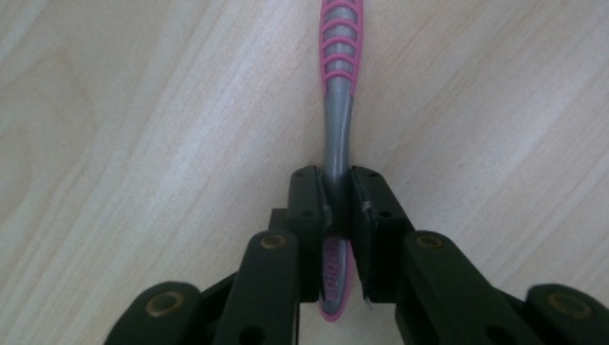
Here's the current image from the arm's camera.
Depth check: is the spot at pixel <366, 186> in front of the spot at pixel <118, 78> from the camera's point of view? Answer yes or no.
yes
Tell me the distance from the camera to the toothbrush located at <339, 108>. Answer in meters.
approx. 0.087 meters
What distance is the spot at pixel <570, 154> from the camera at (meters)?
approx. 0.111 meters
